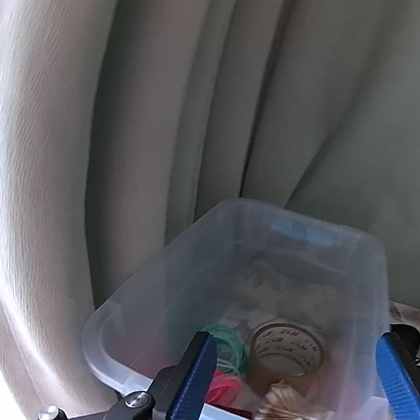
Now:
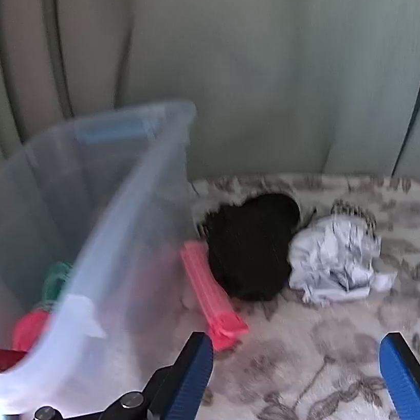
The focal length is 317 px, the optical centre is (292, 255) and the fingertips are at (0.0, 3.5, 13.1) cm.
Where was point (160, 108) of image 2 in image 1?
[354, 234]
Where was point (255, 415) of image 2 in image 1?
out of view
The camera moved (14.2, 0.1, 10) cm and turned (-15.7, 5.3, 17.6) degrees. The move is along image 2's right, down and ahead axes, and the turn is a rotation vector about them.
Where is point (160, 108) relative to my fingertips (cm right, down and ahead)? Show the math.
Match in image 1: (354, 234)
Lens distortion: too large to triangulate
Depth ≈ 27.5 cm
Right of the camera ≈ -13.3 cm
Down from the camera ≈ -14.9 cm
Offset = (right, down, depth) - fingertips = (-13.3, -14.9, 27.5) - (0.0, 3.5, 13.1) = (-13.3, -18.4, 14.4) cm
If I closed now, would that point be between the fingertips? no
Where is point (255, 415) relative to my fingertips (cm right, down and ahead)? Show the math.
Match in image 1: out of view, so can't triangulate
Depth ≈ 22.6 cm
Right of the camera ≈ -2.9 cm
Down from the camera ≈ 12.6 cm
Offset = (right, down, depth) - fingertips = (-2.9, 12.6, 22.6) - (0.0, 3.5, 13.1) = (-2.9, 9.1, 9.5) cm
If I closed now, would that point be between the fingertips? no
